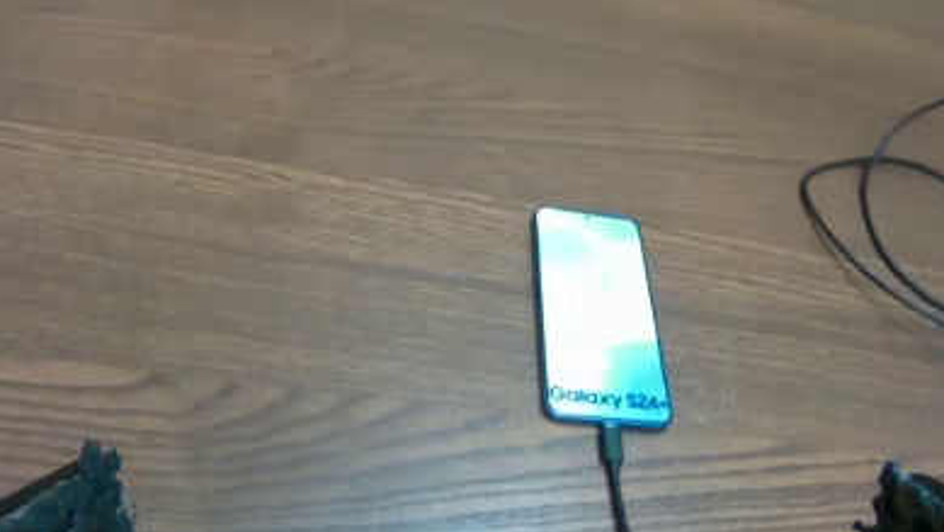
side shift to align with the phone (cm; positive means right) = 5.4
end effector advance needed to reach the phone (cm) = 32.0
